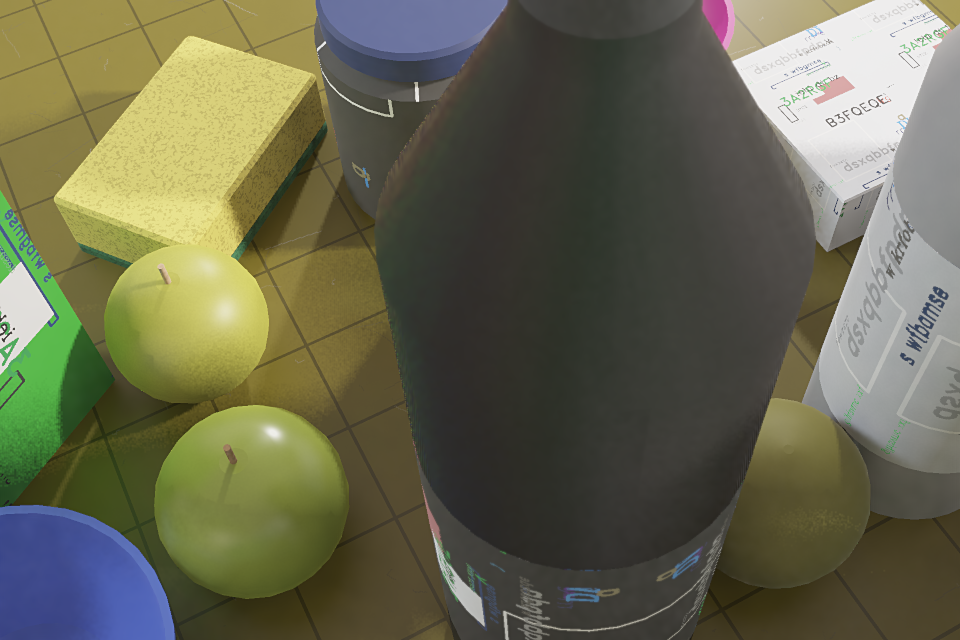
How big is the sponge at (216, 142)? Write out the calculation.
Physical size ≈ 11.7 cm
Edges: (117, 263), (281, 64)
Apparent size = √((281 - 117)² + (263 - 64)²) = 258 px
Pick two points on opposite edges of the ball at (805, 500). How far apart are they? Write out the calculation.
Physical size ≈ 6.0 cm
Edges: (777, 587), (832, 420)
Apparent size = √((832 - 777)² + (587 - 420)²) = 176 px
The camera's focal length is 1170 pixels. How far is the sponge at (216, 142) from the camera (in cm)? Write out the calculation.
Depth = focal length · physical size / apparent size = 1170 · 11.7 / 258 = 53.1 cm
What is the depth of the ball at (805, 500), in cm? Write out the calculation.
Depth = focal length · physical size / apparent size = 1170 · 6.0 / 176 = 39.9 cm
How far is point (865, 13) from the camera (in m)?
0.542
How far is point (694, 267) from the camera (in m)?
0.200
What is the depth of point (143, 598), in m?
0.410
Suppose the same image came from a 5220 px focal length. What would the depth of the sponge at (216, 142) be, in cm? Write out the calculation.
Depth = focal length · physical size / apparent size = 5220 · 11.7 / 258 = 236.7 cm
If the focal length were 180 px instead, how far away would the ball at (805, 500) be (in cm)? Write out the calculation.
Depth = focal length · physical size / apparent size = 180 · 6.0 / 176 = 6.1 cm
